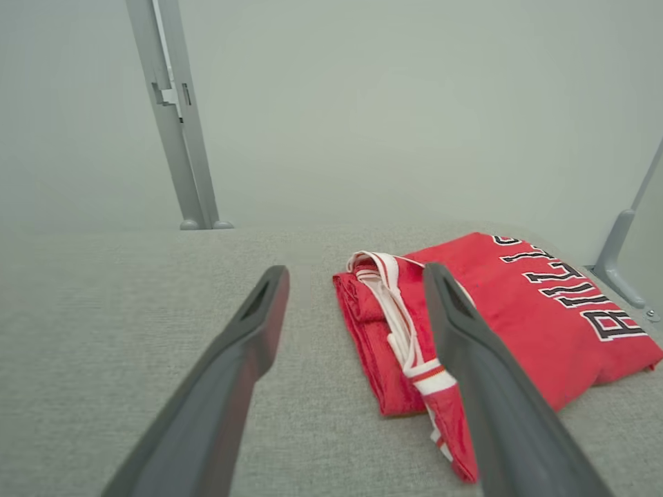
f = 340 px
What's the camera's distance to pixel (137, 162)? Report lengths in mm.
Around 661 millimetres
What's the camera's distance to pixel (237, 113)? Report lengths in mm.
Around 615 millimetres
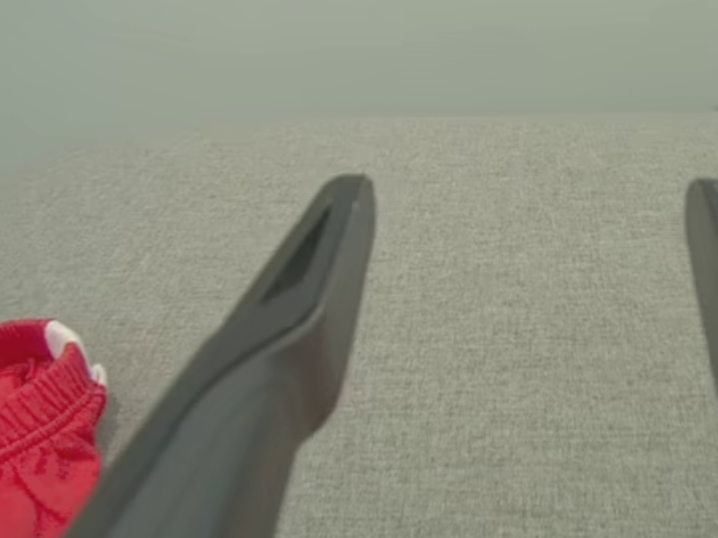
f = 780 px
What's the camera's distance to pixel (91, 8)? Report lengths in mm.
Around 764 millimetres
What's the camera's distance to pixel (316, 277)? Report lengths in mm.
Around 89 millimetres
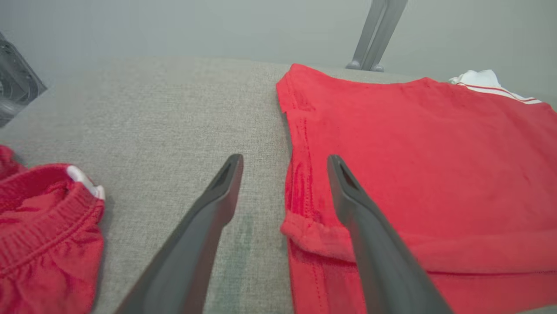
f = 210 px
What's the camera's distance to pixel (270, 192)? Report lengths in mm.
Around 160 millimetres
What's the camera's distance to pixel (176, 100)? Report lengths in mm.
Around 225 millimetres
